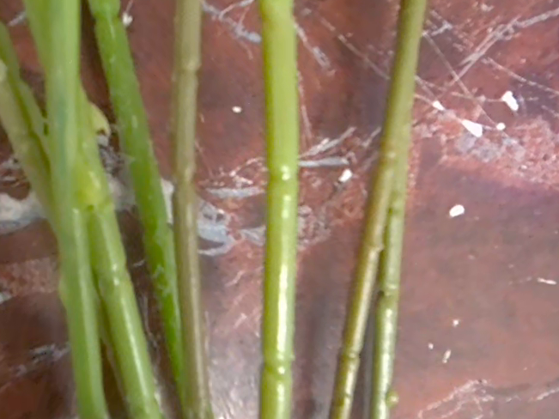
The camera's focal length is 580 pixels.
### does the spot at (187, 351) sit closer to the lens than the spot at (436, 369) does
yes

### Depth to the spot at (137, 210), please. Answer in cm. Leave out the unit.
10.3

### Work out how far the spot at (34, 309) is from the camera's viewpoint. Answer in cm. Leave out the unit.
9.7

### So how far away from us is the spot at (49, 327) in this picture in cm? Leave out the unit.
9.9

